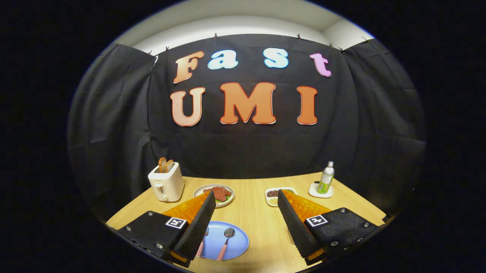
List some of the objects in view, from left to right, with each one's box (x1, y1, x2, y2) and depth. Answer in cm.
white toaster: [148, 162, 185, 202]; 43.2 cm
bread slice: [163, 160, 174, 173]; 49.8 cm
orange letter: [170, 87, 205, 127]; 80.2 cm
orange letter: [174, 51, 204, 84]; 71.6 cm
round plate of food: [193, 184, 234, 208]; 52.8 cm
blue letter: [208, 50, 238, 70]; 71.5 cm
spoon with pink handle: [216, 228, 235, 261]; 28.9 cm
orange letter: [220, 82, 276, 124]; 75.8 cm
blue letter: [263, 48, 289, 68]; 70.6 cm
orange letter: [297, 86, 317, 125]; 77.4 cm
small white plate: [309, 183, 334, 198]; 52.1 cm
pink letter: [310, 53, 331, 77]; 69.4 cm
green bottle: [317, 161, 335, 194]; 44.4 cm

